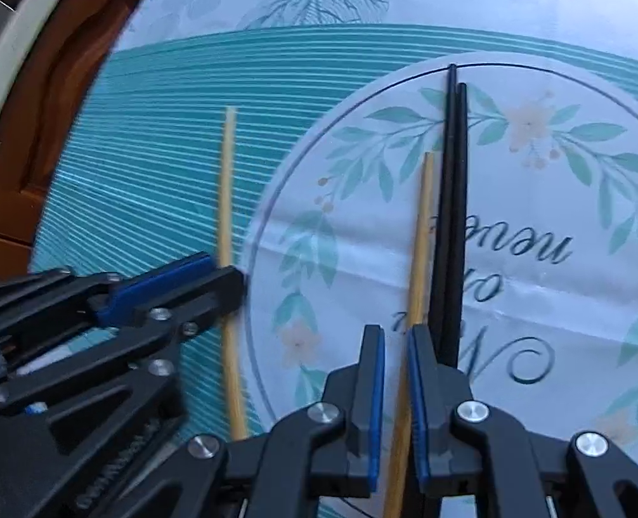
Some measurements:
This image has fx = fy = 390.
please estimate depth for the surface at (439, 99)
The camera is separated from the surface at (439, 99) by 5.7 inches.

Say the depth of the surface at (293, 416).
The surface at (293, 416) is at a depth of 3.2 inches.

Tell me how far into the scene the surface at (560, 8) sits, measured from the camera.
The distance between the lens and the surface at (560, 8) is 5.0 inches.

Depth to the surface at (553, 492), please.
Looking through the camera, the surface at (553, 492) is about 2.3 inches away.

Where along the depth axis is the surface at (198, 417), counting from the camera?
From where the picture was taken, the surface at (198, 417) is about 6.8 inches away.

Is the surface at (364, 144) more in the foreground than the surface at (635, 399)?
Nope.

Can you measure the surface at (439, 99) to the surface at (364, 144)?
The direct distance between the surface at (439, 99) and the surface at (364, 144) works out to 1.5 inches.

